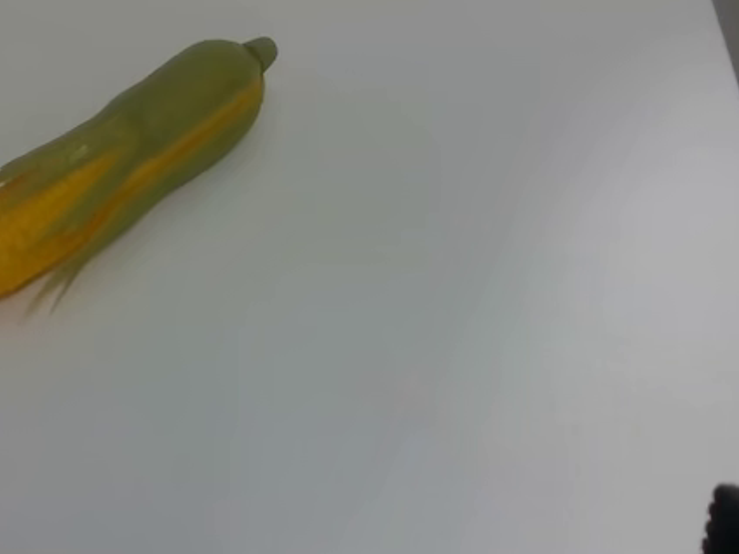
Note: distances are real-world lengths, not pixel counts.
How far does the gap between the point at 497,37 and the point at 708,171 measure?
133 mm

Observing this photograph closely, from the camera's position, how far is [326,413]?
42.3cm

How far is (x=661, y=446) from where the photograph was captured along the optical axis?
42.6 centimetres

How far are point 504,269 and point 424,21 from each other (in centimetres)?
17.2

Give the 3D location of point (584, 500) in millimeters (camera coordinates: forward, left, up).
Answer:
(409, -82, -86)

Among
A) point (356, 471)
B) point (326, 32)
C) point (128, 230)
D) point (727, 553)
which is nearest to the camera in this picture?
point (727, 553)

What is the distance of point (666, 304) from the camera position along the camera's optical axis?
1.547 feet

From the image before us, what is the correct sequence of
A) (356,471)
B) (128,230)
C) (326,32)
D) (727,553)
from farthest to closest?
(326,32) → (128,230) → (356,471) → (727,553)

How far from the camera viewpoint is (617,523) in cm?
40.4

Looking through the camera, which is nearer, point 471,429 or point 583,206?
point 471,429

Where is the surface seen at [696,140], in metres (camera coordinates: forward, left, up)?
(0.537, -0.161, 0.067)

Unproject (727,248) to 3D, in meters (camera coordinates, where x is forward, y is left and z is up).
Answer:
(0.494, -0.162, 0.013)

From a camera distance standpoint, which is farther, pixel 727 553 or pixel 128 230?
pixel 128 230

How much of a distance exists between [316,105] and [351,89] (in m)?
0.022

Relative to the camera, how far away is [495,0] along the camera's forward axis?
596 mm

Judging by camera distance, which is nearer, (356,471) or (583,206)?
(356,471)

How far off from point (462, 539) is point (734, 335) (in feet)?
0.514

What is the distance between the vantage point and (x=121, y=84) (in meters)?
0.531

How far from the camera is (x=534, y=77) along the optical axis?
558mm

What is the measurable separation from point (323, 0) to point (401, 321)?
0.219 metres

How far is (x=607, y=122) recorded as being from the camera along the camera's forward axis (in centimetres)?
54.0

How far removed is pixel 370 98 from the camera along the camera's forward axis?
0.540 m

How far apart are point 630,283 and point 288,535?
0.193 meters
